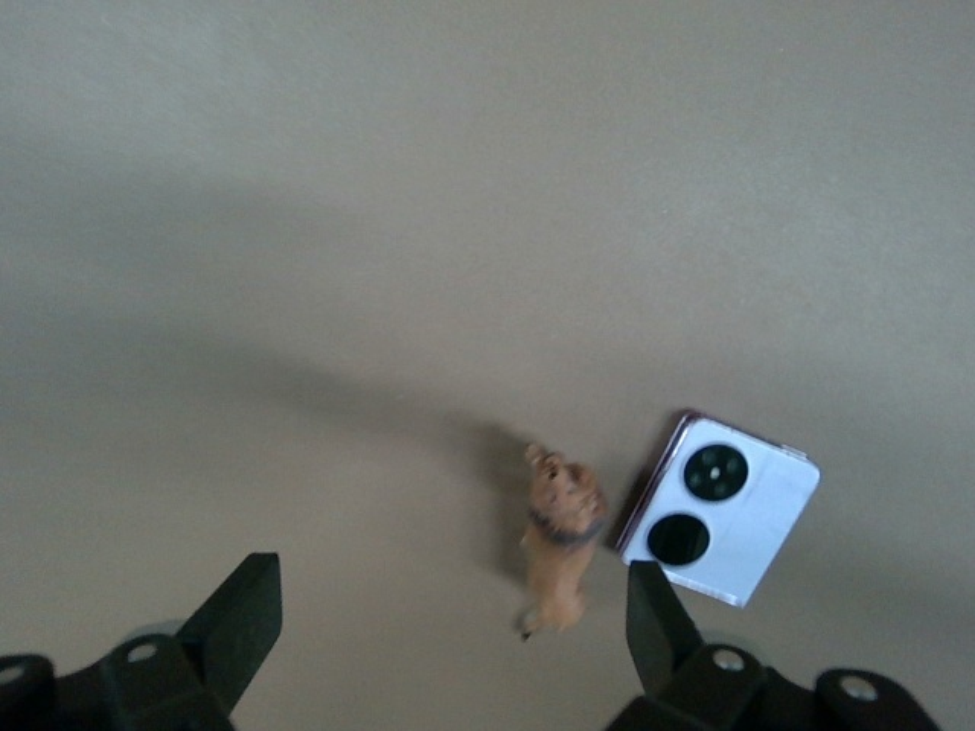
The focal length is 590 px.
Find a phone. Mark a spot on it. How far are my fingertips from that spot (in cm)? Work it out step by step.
Where the fingertips would meet: at (455, 595), depth ≈ 16.4 cm
Phone: at (722, 501), depth ≈ 28.9 cm
Ahead = object depth - fingertip depth = 28.9 - 16.4 = 12.5 cm
Right of the fingertips ≈ 12.4 cm
Down from the fingertips ≈ 0.2 cm
Straight-line distance = √(ahead² + right² + down²) = √(12.5² + 12.4² + 0.2²) = 17.6 cm
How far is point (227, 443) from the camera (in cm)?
30.2
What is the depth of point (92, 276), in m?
0.283
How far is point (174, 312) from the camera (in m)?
0.286
